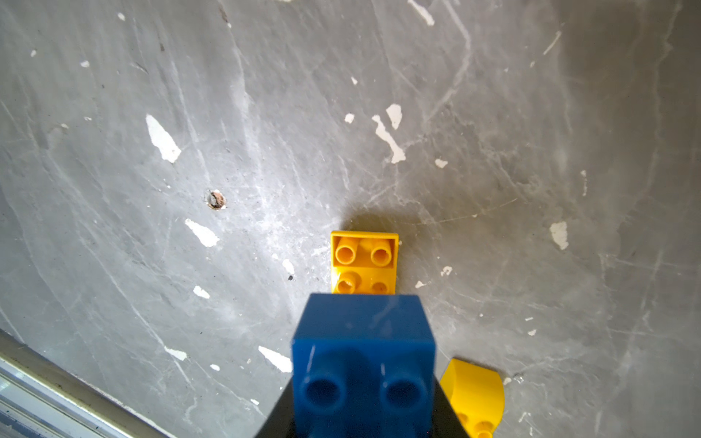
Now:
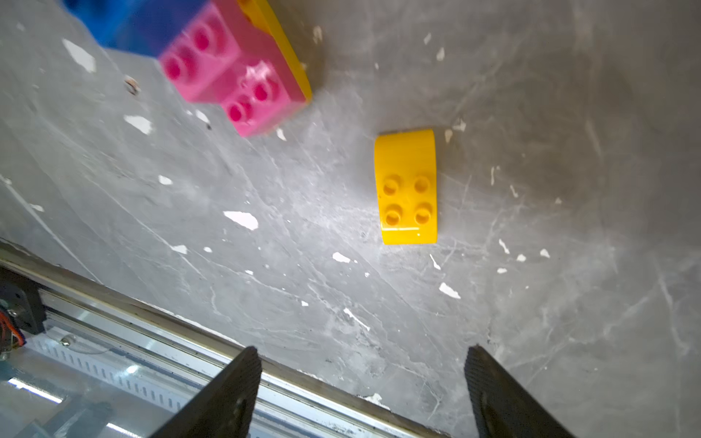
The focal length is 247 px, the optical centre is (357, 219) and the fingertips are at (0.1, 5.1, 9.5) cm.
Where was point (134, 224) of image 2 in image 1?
[126, 310]
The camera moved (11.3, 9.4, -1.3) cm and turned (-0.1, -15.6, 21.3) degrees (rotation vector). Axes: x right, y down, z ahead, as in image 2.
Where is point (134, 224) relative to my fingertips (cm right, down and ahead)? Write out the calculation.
In image 1: (126, 310)
Lens distortion: small
Without the rotation = (126, 310) rotated by (0.1, 15.6, -21.3) degrees = (265, 349)
Parallax in x = 265 - 134 = 131 px
Pixels from centre = 265 - 357 = -92 px
Depth = (focal length · move right - pixels from centre · move ahead) / parallax = (247 · 11.3 - (-92) · (-1.3)) / 131 = (2791.1 - 119.6) / 131 = 2671.5 / 131 = 20.4 cm
Right of the camera = (x - centre x) · depth / focal length = (134 - 357) · 20.4 / 247 = -18.4 cm
Down from the camera = (y - centre y) · depth / focal length = (224 - 219) · 20.4 / 247 = 0.4 cm
From the fingertips = (right, down, depth) - fingertips = (-18.4, 0.4, 20.4) - (0.1, 5.1, 9.5) = (-18.5, -4.7, 10.9) cm
If I closed now, would that point be between the fingertips? no
